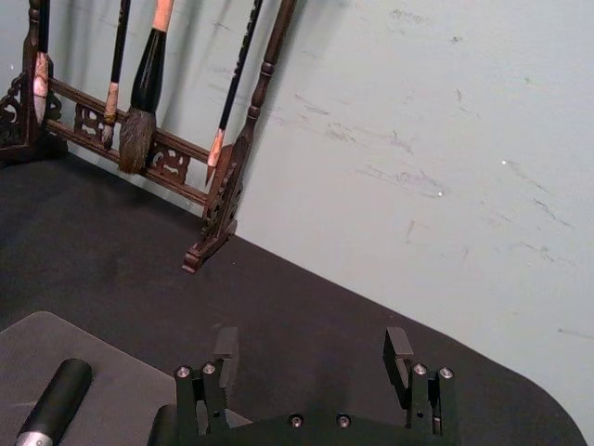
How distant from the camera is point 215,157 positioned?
352mm

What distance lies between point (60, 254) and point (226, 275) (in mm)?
151

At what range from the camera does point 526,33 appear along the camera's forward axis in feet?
0.993

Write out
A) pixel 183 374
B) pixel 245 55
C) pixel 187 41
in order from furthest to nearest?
pixel 187 41 > pixel 245 55 > pixel 183 374

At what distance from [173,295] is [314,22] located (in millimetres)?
285

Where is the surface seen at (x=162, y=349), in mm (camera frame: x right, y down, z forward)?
(-100, 96, 275)

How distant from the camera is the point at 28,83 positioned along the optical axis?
14.88 inches

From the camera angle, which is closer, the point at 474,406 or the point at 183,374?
the point at 183,374

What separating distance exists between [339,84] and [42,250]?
31.4cm

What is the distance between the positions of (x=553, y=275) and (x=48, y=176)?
0.559 m

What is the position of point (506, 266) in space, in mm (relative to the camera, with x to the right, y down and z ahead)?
(217, 44, 373)

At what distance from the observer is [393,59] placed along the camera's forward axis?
337 millimetres

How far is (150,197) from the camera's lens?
17.92 inches

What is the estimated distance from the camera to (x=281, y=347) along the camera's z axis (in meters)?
0.319

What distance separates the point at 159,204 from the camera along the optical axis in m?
0.450

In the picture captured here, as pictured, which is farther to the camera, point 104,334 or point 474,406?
point 474,406

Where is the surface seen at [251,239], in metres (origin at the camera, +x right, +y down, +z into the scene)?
(-0.052, 0.020, 0.447)

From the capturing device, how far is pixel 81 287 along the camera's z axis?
30.0 cm

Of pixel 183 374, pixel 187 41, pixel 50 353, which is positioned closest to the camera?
pixel 183 374

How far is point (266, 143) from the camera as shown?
40.0 centimetres

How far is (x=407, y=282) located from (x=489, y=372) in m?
0.126

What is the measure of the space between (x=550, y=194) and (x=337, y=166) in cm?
20.3

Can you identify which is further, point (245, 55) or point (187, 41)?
point (187, 41)
